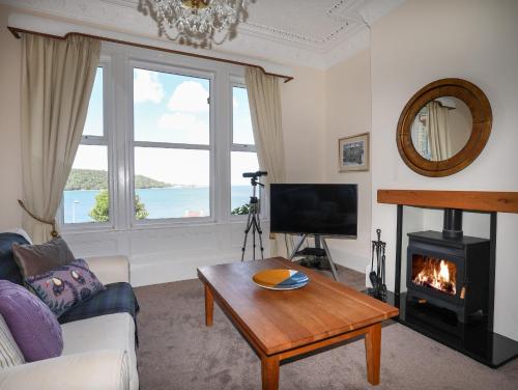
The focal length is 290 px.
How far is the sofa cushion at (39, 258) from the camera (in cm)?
180.3
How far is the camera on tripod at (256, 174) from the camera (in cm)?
375.0
